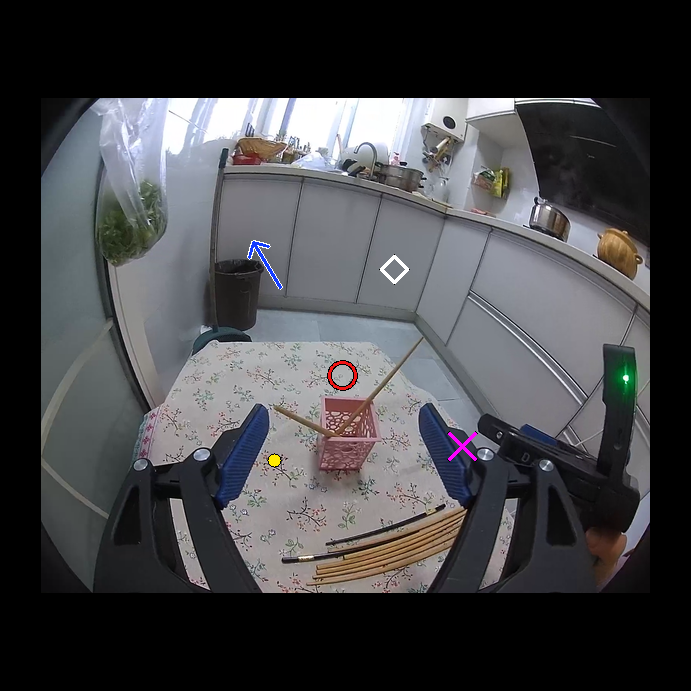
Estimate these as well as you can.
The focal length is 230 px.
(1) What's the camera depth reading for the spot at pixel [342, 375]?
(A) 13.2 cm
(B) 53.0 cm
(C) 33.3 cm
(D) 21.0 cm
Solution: B
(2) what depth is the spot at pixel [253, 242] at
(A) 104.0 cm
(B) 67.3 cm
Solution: A
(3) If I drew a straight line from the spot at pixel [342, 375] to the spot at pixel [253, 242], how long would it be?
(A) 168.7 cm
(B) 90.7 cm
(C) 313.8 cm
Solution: B
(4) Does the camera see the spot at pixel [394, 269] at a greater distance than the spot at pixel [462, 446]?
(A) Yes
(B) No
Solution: A
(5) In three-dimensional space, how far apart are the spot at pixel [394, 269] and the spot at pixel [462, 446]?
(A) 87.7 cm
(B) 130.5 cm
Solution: B
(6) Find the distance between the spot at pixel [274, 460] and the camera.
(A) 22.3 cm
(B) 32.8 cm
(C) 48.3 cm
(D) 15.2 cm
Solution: B
